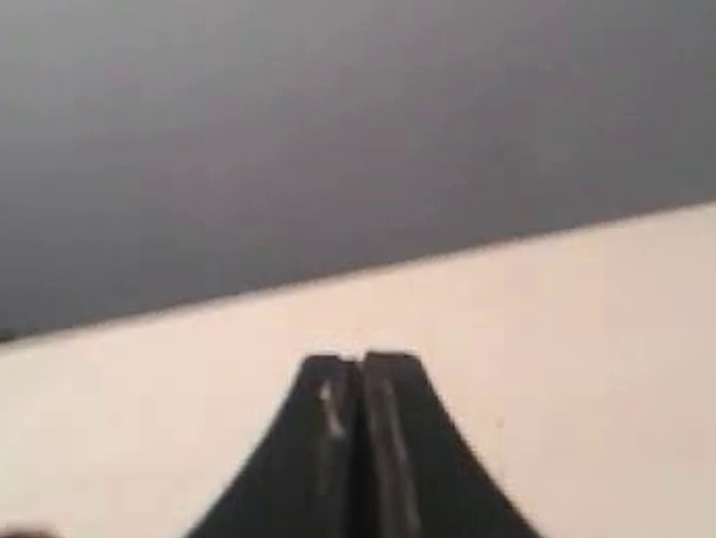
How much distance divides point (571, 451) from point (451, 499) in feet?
1.559

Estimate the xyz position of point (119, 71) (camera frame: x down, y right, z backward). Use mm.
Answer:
(-181, -219, -928)

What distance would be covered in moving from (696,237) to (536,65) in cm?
29.4

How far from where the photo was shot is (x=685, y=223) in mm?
683

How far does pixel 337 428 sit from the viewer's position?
0.098 m

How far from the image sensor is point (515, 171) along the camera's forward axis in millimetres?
966

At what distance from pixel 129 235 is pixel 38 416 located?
329 mm

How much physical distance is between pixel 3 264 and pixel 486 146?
51.1cm

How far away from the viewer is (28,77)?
0.940 m

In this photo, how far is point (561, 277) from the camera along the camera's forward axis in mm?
676

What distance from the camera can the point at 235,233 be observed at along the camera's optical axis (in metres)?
1.021

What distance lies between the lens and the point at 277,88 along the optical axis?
0.930 metres

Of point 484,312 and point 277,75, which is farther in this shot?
point 277,75

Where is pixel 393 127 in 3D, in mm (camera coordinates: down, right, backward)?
(-131, 33, -946)

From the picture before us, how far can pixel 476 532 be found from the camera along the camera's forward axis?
0.270 feet

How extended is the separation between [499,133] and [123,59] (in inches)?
13.89

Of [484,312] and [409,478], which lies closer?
[409,478]

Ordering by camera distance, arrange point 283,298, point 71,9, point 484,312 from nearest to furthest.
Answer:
point 484,312, point 283,298, point 71,9

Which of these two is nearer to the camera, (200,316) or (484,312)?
(484,312)

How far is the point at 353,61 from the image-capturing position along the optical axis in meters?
0.911

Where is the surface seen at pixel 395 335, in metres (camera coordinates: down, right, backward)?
(0.043, 0.025, -0.678)

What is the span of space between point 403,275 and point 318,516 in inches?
25.68

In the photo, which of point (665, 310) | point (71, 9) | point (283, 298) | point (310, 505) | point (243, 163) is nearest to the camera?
point (310, 505)
